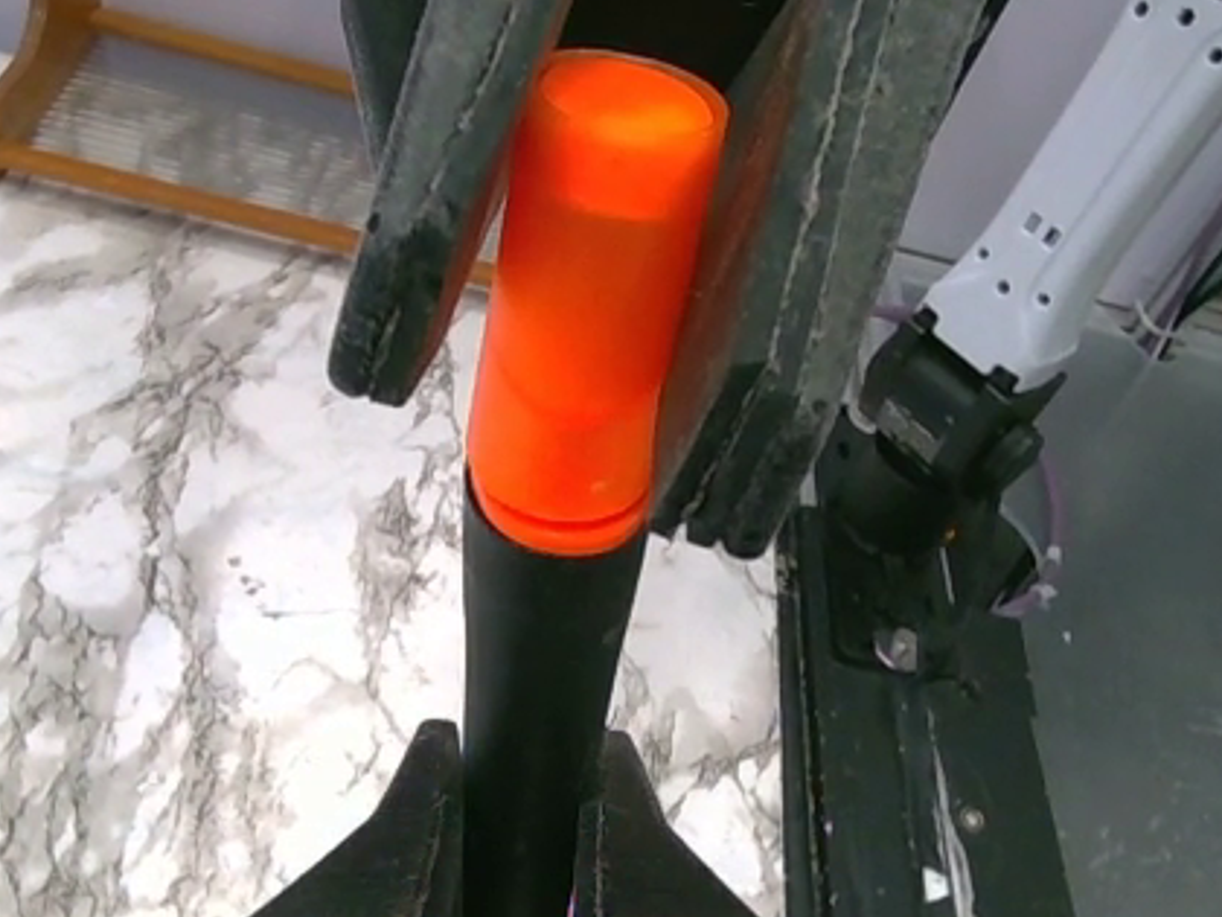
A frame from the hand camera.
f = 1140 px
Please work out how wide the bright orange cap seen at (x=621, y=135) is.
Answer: 14 mm.
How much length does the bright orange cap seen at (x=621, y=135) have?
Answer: 38 mm.
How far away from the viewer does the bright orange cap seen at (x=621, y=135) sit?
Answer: 80 mm.
